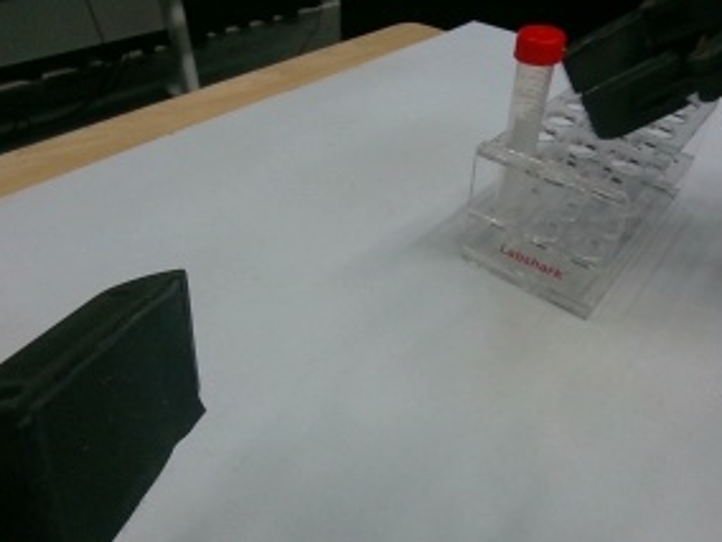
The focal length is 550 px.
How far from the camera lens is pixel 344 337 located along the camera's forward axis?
275 mm

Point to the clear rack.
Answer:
(583, 227)

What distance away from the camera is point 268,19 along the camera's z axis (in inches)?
96.61

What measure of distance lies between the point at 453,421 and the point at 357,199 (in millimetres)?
176

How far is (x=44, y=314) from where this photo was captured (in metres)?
0.29

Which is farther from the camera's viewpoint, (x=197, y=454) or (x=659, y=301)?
(x=659, y=301)

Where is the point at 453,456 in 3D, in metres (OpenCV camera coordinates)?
(0.038, 0.076, 0.224)

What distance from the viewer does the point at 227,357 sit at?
26.7 centimetres

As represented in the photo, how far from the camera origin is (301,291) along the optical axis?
0.985 ft

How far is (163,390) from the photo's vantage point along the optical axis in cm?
8.3

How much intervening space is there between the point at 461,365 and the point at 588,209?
9.8 cm

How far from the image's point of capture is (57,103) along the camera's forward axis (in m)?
1.86

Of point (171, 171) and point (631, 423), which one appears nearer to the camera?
point (631, 423)

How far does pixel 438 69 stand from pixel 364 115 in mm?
125

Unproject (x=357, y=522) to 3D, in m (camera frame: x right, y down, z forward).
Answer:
(-0.001, 0.093, 0.205)

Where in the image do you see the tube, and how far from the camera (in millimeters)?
(530,87), 245 millimeters

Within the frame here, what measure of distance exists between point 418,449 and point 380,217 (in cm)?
16.4

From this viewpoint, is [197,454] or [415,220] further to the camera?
[415,220]

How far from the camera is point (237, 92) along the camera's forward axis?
1.762 ft
